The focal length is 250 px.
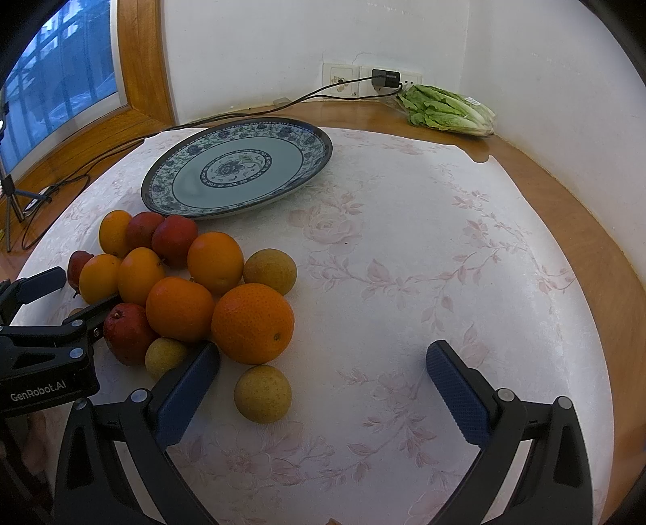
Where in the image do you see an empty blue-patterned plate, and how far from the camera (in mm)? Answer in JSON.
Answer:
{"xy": [307, 139], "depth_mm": 222}

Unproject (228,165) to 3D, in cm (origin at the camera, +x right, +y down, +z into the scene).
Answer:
(-9.0, -10.2, 21.1)

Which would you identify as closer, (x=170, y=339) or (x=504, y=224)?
(x=170, y=339)

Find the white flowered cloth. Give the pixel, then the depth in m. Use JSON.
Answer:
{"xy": [404, 242], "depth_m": 0.157}

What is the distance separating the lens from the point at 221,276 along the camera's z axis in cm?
11.2

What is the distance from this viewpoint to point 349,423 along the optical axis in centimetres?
8.9

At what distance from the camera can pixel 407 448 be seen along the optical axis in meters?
0.081

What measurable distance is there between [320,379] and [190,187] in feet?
0.629

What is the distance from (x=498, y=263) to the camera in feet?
0.472

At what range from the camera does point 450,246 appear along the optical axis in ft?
0.505

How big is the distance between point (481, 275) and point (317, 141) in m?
0.183

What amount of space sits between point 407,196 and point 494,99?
1.900 ft

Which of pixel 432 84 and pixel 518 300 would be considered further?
pixel 432 84

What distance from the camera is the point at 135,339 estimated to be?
8.6 cm

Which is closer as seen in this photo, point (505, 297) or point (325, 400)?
point (325, 400)

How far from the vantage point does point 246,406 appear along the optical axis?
3.14 inches

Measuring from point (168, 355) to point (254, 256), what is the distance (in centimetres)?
6.3

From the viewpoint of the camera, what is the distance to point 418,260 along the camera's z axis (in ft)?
0.482

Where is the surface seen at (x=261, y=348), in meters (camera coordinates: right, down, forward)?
(-0.024, 0.030, 0.091)
